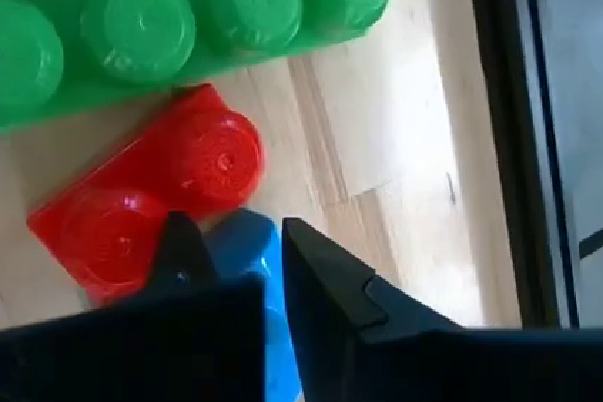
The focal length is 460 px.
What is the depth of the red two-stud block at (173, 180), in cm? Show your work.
True size ≈ 6.0 cm
Edge pixels: (65, 267), (248, 120)
Size in the image = √((248 − 65)² + (267 − 120)²) = 235 px
Depth = focal length × true size / size in the image = 460 × 6.0 / 235 = 11.7 cm
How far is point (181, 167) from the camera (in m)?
0.121
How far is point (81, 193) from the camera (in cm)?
12.4
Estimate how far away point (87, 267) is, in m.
0.115
